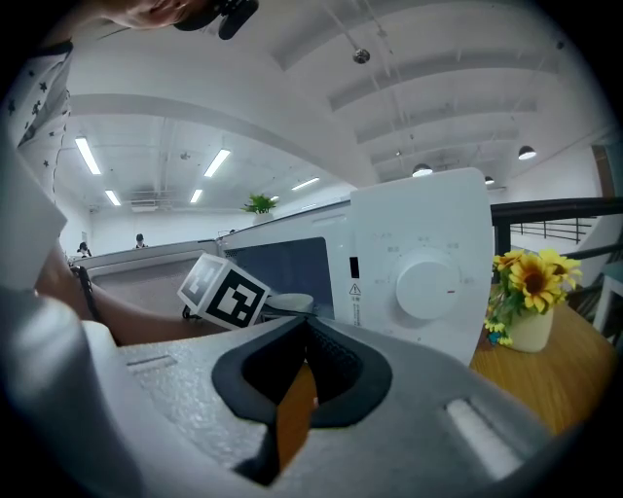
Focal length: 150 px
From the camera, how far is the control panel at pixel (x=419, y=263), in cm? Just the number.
7.7
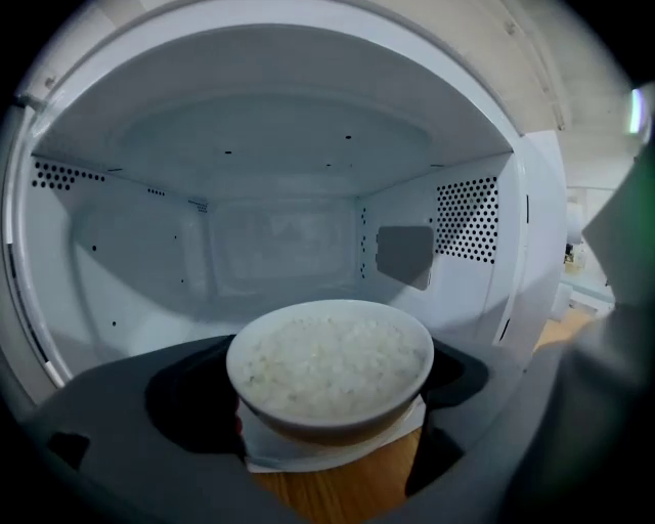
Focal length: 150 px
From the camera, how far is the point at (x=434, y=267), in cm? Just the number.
13.6
